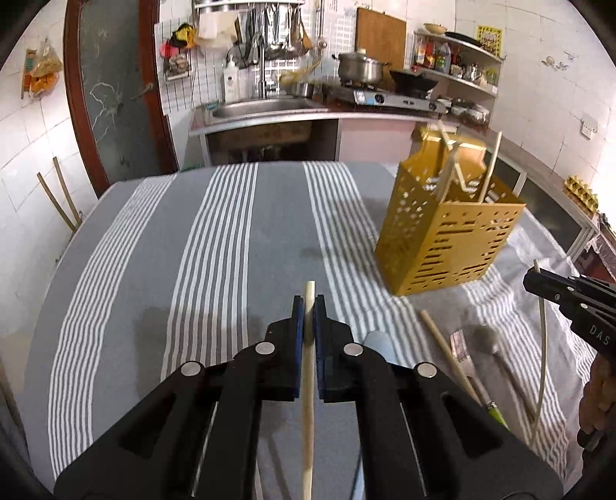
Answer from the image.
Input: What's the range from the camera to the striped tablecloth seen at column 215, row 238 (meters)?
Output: 0.302 meters
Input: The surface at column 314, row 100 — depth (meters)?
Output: 1.065 meters
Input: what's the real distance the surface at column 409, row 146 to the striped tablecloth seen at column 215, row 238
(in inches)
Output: 51.4 inches
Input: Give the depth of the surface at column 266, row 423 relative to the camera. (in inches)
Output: 6.0 inches
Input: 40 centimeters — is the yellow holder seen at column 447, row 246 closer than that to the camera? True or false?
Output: true
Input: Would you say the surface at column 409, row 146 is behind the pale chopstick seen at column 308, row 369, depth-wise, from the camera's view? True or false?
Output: true
